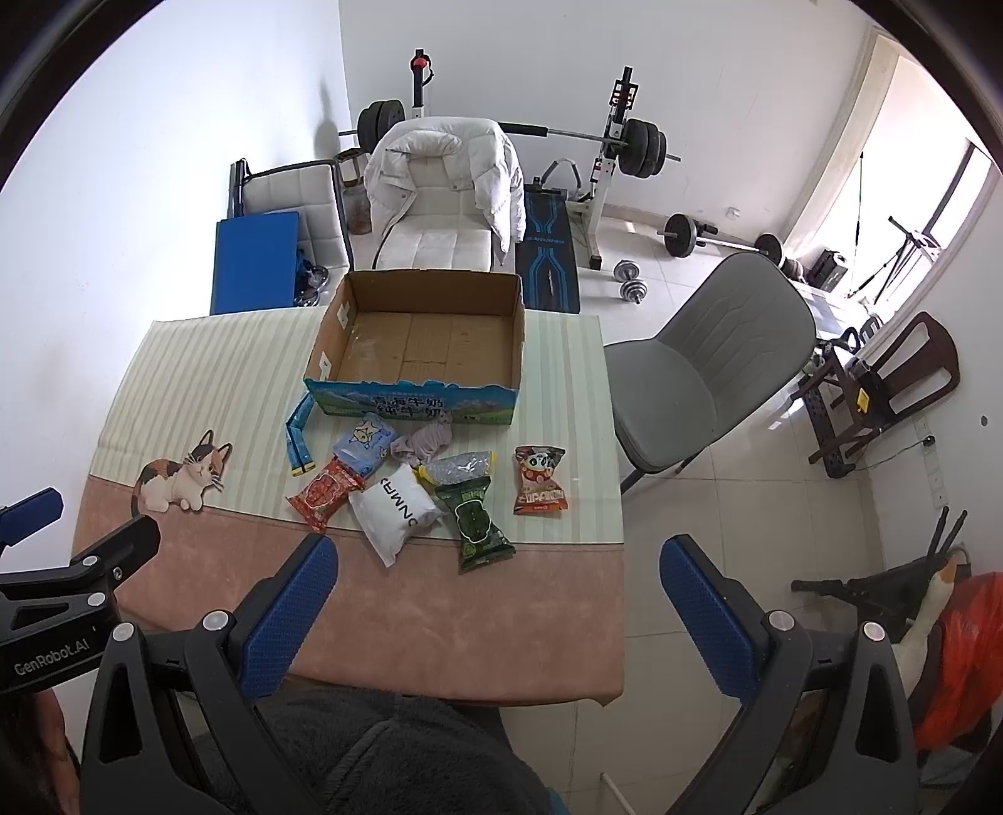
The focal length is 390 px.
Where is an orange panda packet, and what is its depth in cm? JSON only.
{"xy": [540, 480], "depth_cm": 56.5}
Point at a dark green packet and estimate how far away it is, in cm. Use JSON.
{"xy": [475, 521], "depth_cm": 52.1}
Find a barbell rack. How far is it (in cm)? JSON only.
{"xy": [621, 143], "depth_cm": 143.0}
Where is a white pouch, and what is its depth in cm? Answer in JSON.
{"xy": [393, 506], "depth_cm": 50.6}
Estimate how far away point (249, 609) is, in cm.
7.6
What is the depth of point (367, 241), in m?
1.903
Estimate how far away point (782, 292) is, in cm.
74.1
